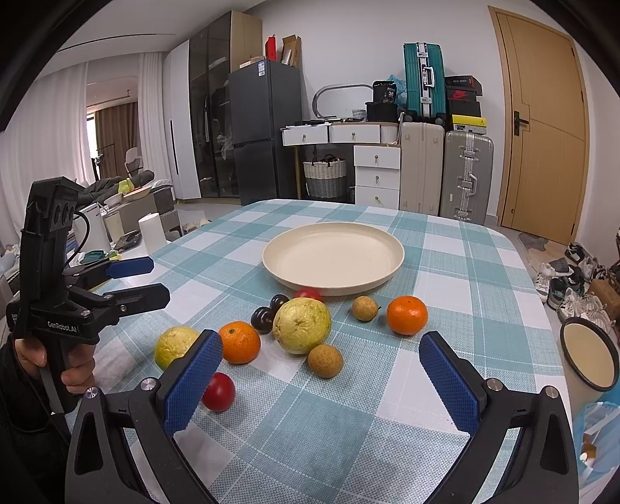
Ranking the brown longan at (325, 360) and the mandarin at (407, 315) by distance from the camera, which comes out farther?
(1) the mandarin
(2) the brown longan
(1) the mandarin
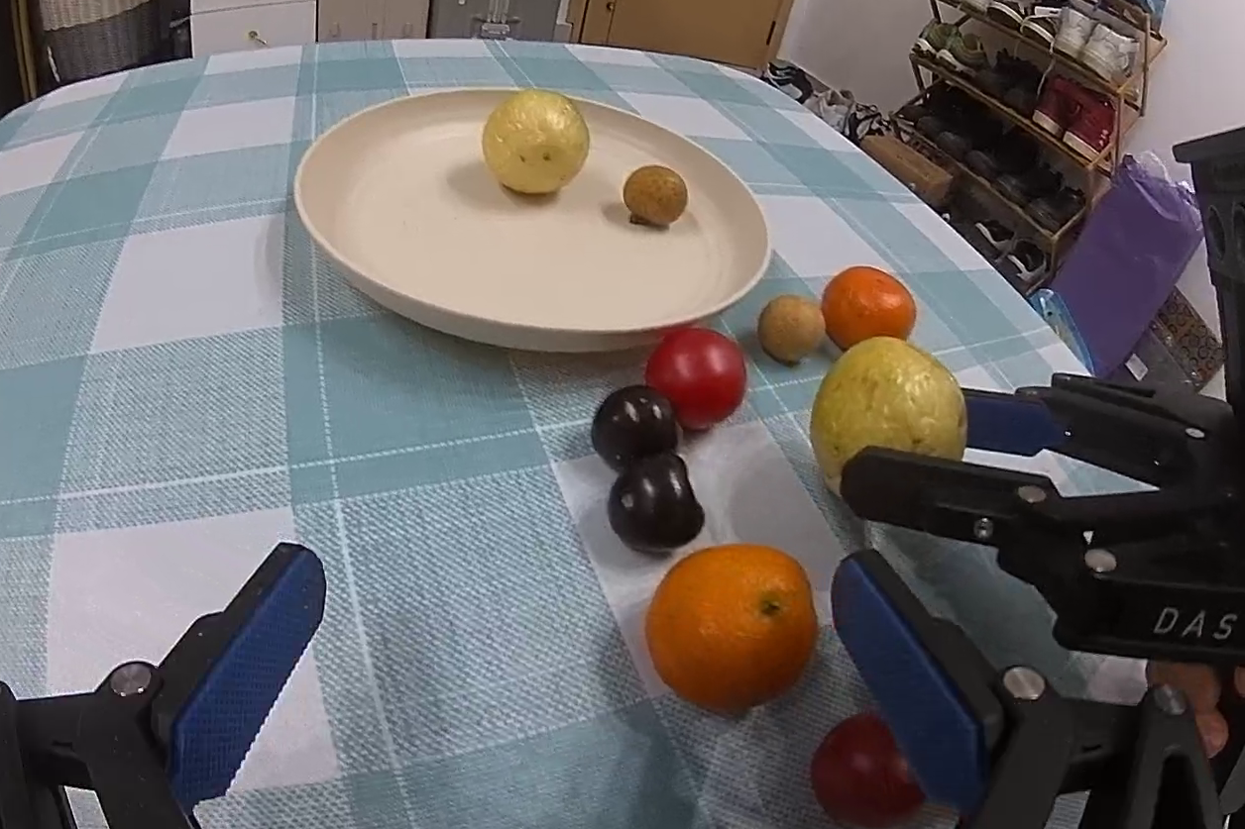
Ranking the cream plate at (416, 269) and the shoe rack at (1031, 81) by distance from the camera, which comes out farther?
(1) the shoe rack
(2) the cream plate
(1) the shoe rack
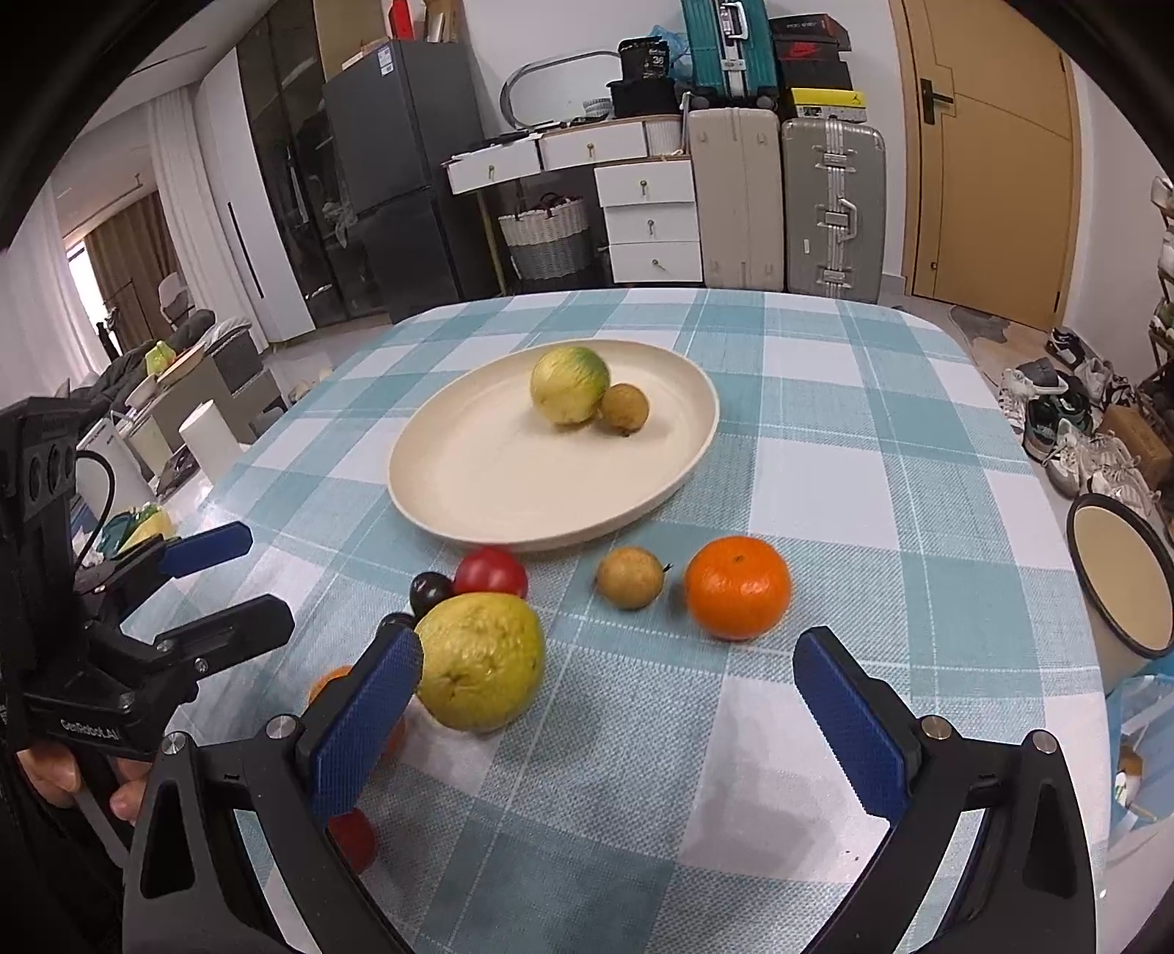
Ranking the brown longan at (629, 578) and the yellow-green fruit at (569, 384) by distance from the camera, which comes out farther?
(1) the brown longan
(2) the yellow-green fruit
(2) the yellow-green fruit
